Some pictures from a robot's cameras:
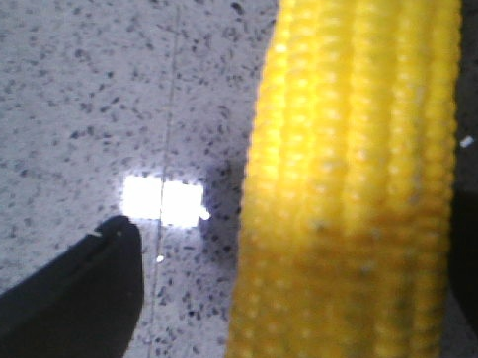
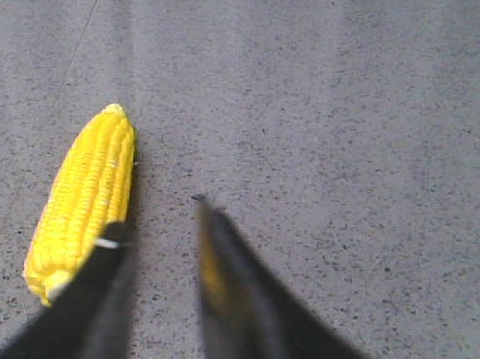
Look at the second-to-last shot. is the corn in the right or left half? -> right
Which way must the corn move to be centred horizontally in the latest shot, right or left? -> right
